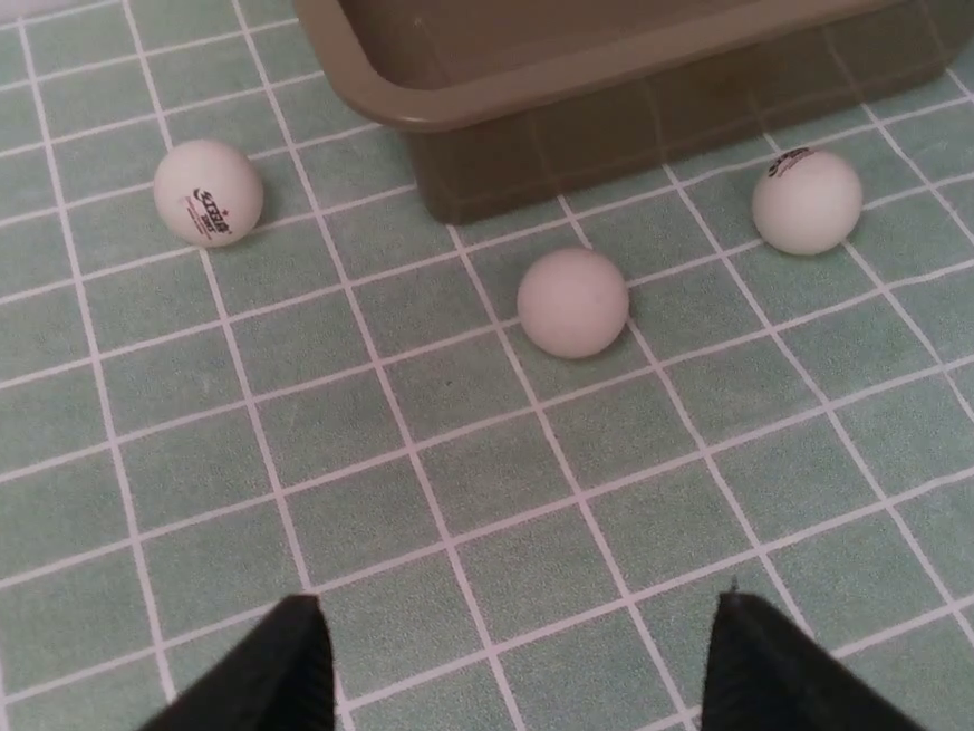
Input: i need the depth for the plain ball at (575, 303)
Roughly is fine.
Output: Depth: 349 millimetres.
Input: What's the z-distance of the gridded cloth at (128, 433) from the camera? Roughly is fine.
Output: It's about 356 millimetres away.
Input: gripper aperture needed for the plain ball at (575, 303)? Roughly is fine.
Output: It measures about 39 millimetres.
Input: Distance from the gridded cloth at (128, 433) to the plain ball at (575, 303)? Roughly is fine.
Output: It comes to 163 millimetres.
